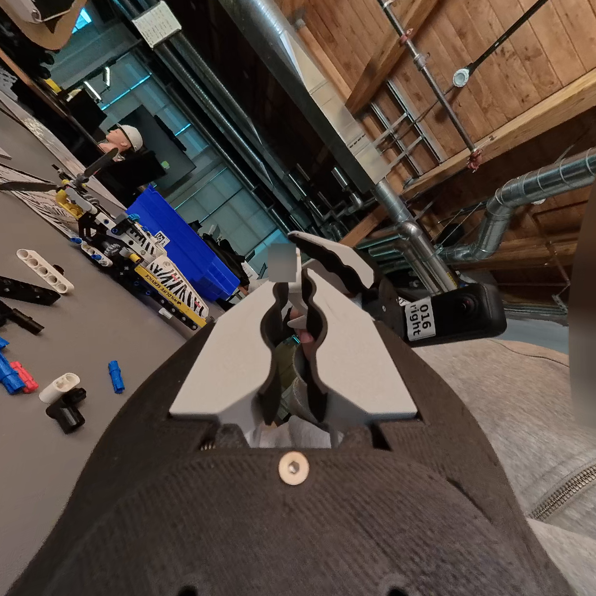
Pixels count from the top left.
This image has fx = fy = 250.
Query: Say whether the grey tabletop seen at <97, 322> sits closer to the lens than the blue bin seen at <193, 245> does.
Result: yep
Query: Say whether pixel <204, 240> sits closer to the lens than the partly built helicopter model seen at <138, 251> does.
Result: nope
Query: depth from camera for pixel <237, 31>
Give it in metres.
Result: 3.521 m
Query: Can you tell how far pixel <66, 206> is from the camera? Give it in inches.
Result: 10.6 in
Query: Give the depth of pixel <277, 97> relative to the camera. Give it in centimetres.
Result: 387.0 cm
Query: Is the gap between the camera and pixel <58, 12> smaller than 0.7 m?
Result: yep
